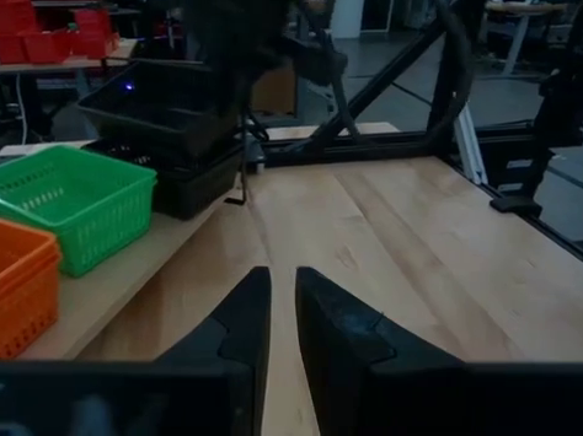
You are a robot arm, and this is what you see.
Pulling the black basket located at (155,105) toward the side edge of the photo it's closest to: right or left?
Left

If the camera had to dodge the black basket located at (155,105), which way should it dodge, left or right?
Right

